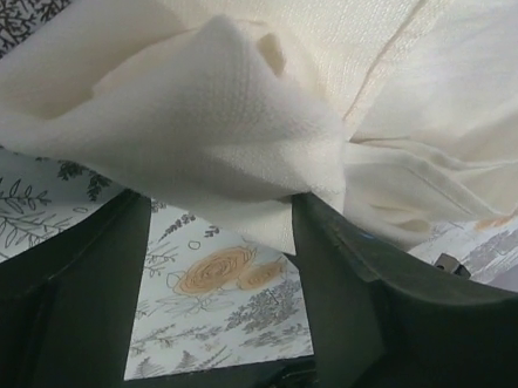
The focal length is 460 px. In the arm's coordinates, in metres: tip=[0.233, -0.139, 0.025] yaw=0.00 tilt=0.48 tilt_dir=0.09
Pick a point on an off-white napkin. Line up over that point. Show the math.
Off-white napkin: pixel (217, 74)
Going straight down, the gripper lands at: (218, 198)
Offset right in the image ~ -0.005 m
Offset up in the image ~ 0.060 m
Image right, in the arm's axes = (cos(yaw), sin(yaw)) = (cos(0.00), sin(0.00)) = (1.000, 0.000)
Image up, in the arm's axes = (-sin(yaw), cos(yaw)) = (0.000, 1.000)
Move = offset right * image right + offset up * image up = -0.005 * (1.000, 0.000) + 0.060 * (0.000, 1.000) = (-0.005, 0.060) m
Target = tip + move = (0.233, -0.139) + (-0.005, 0.060) = (0.228, -0.079) m
Distance to move = sqrt((-0.005)**2 + 0.060**2) = 0.060 m
Lined up before the move (within 0.02 m)? 0.060 >= 0.02, so no
